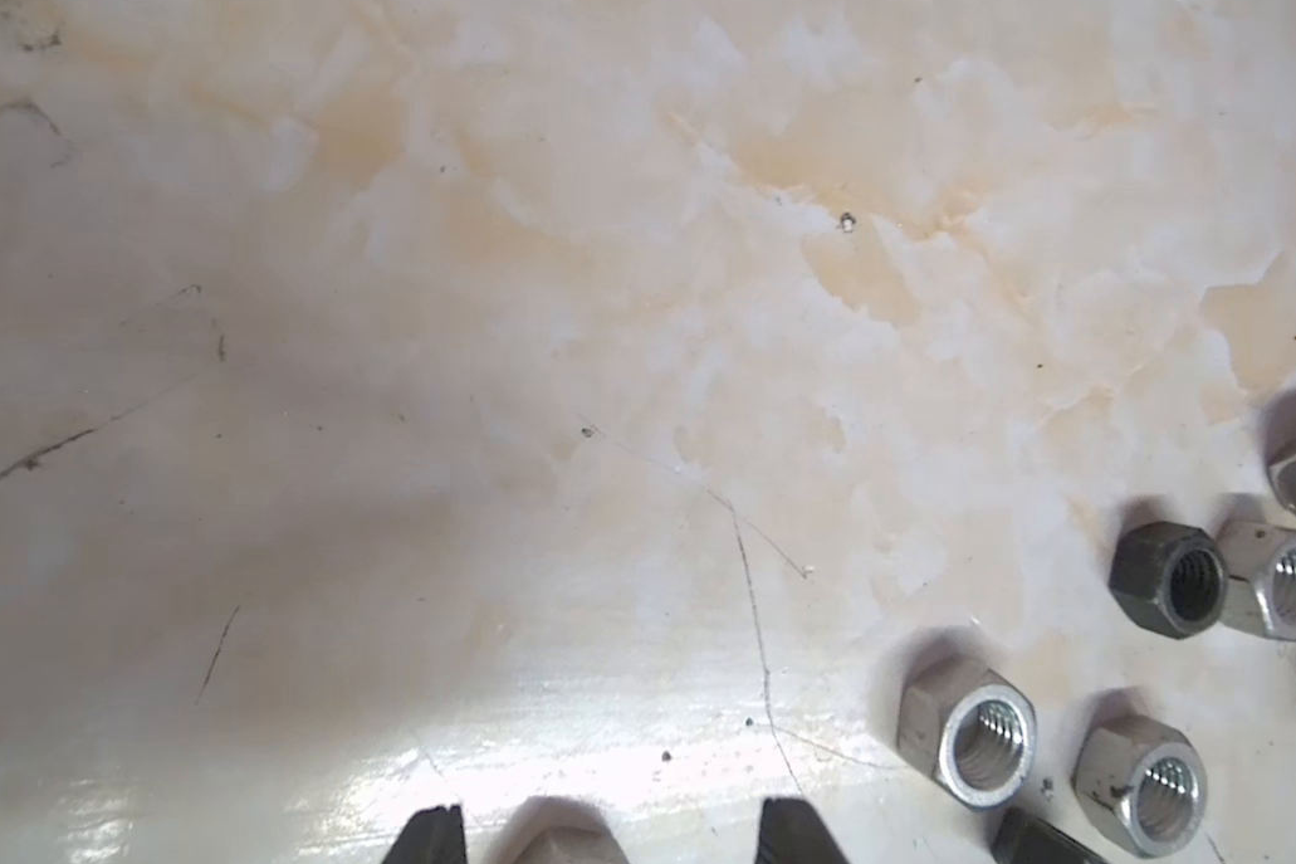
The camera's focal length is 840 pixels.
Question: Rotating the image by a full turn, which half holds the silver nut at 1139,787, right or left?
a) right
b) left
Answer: a)

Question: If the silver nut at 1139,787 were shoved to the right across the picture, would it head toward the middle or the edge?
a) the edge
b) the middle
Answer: a)

